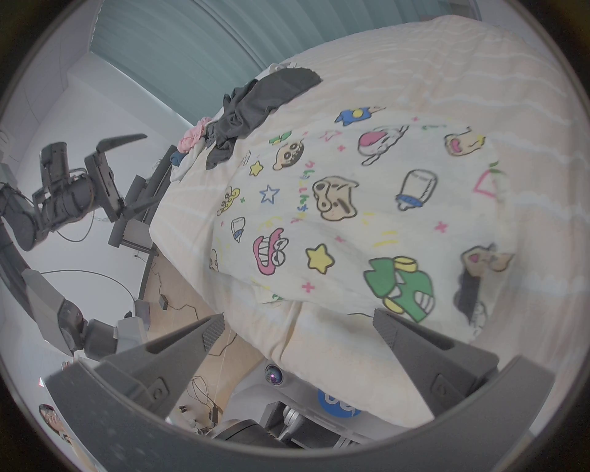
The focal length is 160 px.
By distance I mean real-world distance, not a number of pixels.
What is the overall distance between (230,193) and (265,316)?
0.170 m

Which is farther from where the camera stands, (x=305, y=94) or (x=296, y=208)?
(x=305, y=94)

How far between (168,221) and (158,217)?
0.302m

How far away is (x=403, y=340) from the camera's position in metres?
0.059

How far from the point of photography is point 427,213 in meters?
0.088

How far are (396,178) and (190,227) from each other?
17.48 inches

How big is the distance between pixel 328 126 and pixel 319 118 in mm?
110

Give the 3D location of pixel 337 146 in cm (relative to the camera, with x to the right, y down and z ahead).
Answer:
(4.2, -8.7, 14.0)

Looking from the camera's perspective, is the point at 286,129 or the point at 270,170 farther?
the point at 286,129

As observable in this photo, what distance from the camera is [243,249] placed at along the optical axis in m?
0.171

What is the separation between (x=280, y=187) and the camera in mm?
172

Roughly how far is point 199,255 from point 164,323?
1.673m

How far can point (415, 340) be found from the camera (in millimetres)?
50

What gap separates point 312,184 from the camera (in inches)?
5.86

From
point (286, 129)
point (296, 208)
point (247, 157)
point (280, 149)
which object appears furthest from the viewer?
point (286, 129)

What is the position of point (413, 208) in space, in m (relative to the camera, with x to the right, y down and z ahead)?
(0.084, -0.019, 0.095)

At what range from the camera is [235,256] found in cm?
17.4

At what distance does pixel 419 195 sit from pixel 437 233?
0.029 meters

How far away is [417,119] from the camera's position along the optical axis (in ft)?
0.348

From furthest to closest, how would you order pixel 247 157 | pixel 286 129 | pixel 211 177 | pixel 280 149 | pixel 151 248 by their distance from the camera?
pixel 151 248 → pixel 211 177 → pixel 286 129 → pixel 247 157 → pixel 280 149

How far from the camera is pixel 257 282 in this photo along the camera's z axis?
149 millimetres

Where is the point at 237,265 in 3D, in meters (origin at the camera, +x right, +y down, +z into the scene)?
(-0.064, 0.032, 0.170)

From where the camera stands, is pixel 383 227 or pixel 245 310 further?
pixel 245 310
